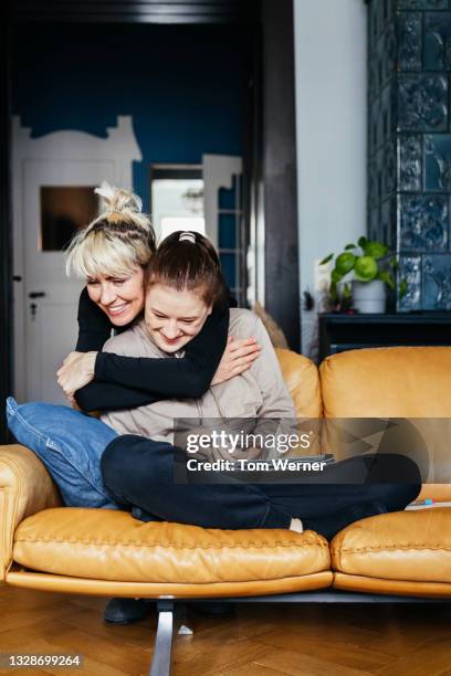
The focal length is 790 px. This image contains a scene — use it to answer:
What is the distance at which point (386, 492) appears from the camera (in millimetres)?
1854

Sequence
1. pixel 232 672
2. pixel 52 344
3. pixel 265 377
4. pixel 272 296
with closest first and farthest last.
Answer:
1. pixel 232 672
2. pixel 265 377
3. pixel 272 296
4. pixel 52 344

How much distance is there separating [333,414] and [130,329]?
0.63 meters

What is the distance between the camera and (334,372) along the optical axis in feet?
7.48

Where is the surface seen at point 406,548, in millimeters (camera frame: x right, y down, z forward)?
(370, 431, 1617)

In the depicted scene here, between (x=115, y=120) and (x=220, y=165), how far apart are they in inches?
37.1

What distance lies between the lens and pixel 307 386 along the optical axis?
2270 millimetres

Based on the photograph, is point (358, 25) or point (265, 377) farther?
point (358, 25)

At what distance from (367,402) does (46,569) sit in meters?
1.02

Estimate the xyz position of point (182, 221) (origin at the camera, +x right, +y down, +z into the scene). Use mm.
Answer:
(-334, -915, 6195)

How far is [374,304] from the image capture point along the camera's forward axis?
3.42m

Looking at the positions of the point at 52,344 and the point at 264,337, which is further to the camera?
the point at 52,344

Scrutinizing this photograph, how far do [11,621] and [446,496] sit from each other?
1.20 meters

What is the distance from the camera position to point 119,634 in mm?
1913

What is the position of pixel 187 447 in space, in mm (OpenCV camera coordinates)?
(-89, 256, 1836)

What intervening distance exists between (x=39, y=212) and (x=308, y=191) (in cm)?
301

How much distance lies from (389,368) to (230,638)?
2.88 ft

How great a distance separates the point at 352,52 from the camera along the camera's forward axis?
391 cm

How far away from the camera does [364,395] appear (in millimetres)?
2238

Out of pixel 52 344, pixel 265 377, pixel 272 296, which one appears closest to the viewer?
pixel 265 377

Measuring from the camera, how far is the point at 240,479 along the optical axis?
5.86ft

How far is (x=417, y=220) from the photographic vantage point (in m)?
3.42
